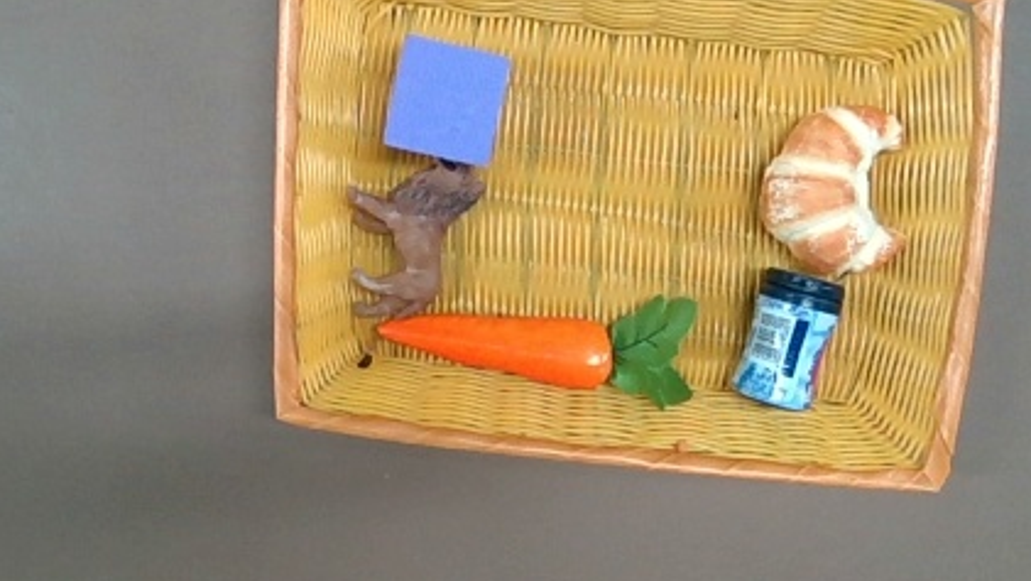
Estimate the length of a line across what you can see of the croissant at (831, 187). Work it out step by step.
Real size ≈ 9.6 cm
Edge pixels: (831, 109), (831, 275)
Size in the image = 275 - 109 = 166 px
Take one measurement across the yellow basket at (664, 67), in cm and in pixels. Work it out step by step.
Real size ≈ 39.7 cm
Edge pixels: (279, 173), (986, 236)
Size in the image = √((986 - 279)² + (236 - 173)²) = 710 px
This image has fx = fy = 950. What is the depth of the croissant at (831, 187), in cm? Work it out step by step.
Depth = focal length · real size / size in the image = 950 · 9.6 / 166 = 54.9 cm
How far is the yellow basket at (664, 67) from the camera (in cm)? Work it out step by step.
Depth = focal length · real size / size in the image = 950 · 39.7 / 710 = 53.1 cm
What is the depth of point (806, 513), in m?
0.614
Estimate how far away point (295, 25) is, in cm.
51.4
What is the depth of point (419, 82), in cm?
51.5
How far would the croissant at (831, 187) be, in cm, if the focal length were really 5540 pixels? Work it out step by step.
Depth = focal length · real size / size in the image = 5540 · 9.6 / 166 = 320.4 cm
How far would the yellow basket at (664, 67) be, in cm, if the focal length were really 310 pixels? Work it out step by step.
Depth = focal length · real size / size in the image = 310 · 39.7 / 710 = 17.3 cm
